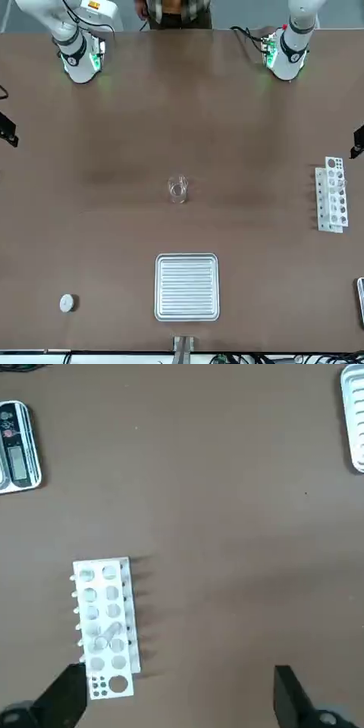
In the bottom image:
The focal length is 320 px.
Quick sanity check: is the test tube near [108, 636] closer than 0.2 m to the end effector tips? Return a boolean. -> false
